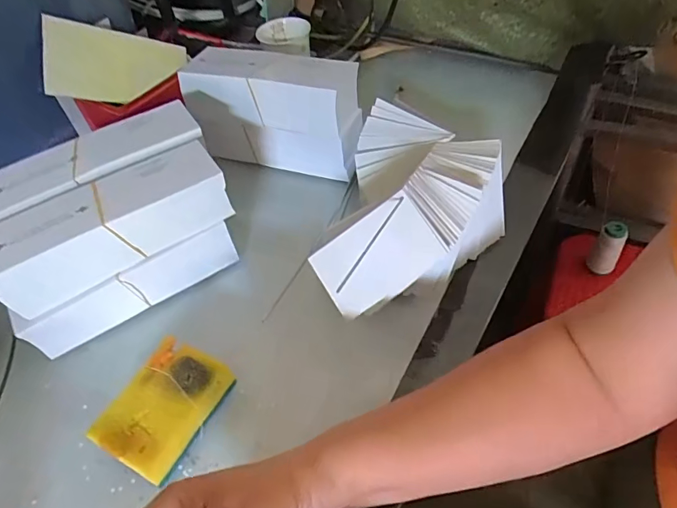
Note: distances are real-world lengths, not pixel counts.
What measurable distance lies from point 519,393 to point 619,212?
889mm

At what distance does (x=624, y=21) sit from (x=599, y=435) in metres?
0.48

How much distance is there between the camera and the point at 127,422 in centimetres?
36.5

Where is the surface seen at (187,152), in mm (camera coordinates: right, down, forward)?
(-143, -96, 448)

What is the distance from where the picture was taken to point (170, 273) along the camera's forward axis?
46.6 cm

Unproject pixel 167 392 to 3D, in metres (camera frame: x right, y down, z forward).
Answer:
(-0.137, 0.111, 0.377)

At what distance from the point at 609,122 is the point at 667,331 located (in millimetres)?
647

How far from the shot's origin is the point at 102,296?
432 millimetres

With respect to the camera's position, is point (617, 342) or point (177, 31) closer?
point (617, 342)

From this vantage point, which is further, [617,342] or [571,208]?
[571,208]

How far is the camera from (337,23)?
819mm

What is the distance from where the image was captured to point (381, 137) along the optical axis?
0.52 metres

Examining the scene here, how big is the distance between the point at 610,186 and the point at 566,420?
814mm

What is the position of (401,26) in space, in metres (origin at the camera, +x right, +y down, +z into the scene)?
(0.098, -0.352, 0.729)

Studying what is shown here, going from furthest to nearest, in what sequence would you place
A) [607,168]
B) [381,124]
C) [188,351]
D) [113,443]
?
[607,168]
[381,124]
[188,351]
[113,443]

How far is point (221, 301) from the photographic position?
1.621 feet

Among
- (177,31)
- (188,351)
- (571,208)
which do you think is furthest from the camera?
(571,208)

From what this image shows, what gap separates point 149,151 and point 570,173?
31.34 inches

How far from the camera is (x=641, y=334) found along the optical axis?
267mm

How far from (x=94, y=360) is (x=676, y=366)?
456 mm

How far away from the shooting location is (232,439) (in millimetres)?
399

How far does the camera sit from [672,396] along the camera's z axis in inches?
10.99

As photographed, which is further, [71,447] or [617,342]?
[71,447]
